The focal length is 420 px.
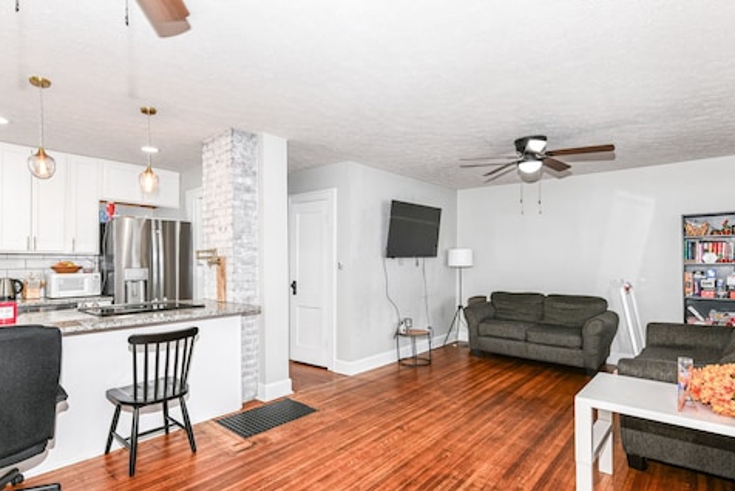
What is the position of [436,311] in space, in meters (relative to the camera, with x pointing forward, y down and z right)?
(6.62, 1.02, 1.04)

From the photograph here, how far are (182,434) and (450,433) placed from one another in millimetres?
2093

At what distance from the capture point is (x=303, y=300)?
5.48 m

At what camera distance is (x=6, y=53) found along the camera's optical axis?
2.28 metres

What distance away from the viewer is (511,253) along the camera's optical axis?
6.68 m

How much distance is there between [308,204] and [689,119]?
3883 mm

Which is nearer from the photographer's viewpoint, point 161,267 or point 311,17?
point 311,17

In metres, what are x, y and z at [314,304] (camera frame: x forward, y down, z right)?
(5.37, 0.77, -0.70)

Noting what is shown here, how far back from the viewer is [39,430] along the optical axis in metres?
1.98

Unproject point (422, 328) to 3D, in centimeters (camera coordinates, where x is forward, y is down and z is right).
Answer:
(627, 122, 79)

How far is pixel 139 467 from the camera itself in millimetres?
2645

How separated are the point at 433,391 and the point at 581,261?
10.2ft

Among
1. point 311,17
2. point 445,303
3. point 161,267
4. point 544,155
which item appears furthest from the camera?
point 445,303

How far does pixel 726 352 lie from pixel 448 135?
2.90 meters

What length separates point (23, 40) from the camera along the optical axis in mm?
2168

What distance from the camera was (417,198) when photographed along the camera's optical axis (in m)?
6.24

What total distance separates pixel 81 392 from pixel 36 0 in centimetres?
232

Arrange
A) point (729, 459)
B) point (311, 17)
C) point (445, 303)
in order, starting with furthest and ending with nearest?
point (445, 303)
point (729, 459)
point (311, 17)

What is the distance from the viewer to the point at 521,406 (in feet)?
13.1

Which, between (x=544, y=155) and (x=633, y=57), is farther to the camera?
(x=544, y=155)

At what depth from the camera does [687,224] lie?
17.3 feet

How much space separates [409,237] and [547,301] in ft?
6.97
